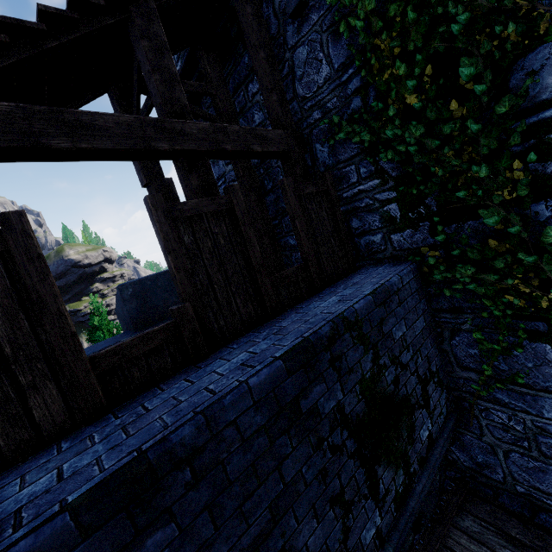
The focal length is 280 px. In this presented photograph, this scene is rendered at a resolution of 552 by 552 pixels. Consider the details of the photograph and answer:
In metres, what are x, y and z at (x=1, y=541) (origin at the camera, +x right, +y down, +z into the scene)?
(-1.28, 1.24, 1.29)

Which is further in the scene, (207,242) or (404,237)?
(404,237)

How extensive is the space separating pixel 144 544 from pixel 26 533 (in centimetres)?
59

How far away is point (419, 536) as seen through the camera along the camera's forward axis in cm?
436

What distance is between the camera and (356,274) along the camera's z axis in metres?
4.48

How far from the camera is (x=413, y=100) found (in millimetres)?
3494

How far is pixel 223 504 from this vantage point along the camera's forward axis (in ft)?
6.11

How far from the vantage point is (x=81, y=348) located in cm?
218

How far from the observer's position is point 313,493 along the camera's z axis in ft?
7.80

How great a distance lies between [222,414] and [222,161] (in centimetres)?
698

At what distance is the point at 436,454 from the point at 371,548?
1.63m

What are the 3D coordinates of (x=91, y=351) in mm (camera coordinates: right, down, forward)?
(-3273, 1342, 4906)

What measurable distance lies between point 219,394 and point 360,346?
5.46 ft

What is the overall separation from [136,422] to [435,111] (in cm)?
440

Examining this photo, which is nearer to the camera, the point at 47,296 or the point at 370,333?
the point at 47,296

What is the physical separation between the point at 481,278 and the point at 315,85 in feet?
12.8

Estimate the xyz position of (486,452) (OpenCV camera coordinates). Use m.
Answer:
(3.32, 2.77, 4.34)

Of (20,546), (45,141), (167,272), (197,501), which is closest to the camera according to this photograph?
(20,546)

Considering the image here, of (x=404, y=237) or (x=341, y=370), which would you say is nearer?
(x=341, y=370)

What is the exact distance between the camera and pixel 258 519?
202 cm

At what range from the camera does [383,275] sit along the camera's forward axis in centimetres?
389

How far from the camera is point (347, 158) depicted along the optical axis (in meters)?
4.57

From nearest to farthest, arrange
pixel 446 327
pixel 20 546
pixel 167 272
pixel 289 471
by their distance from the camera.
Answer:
pixel 20 546 < pixel 289 471 < pixel 446 327 < pixel 167 272
